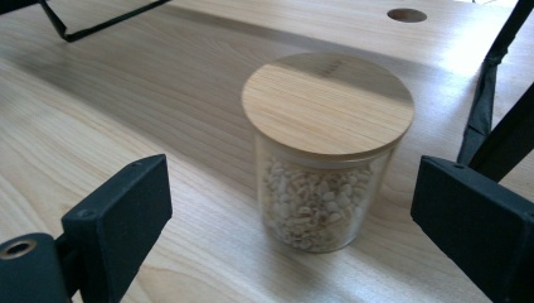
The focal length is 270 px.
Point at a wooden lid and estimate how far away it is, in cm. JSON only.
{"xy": [326, 104], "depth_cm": 10.6}
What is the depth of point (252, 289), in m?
0.138
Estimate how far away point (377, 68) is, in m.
0.123
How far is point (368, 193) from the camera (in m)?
0.119
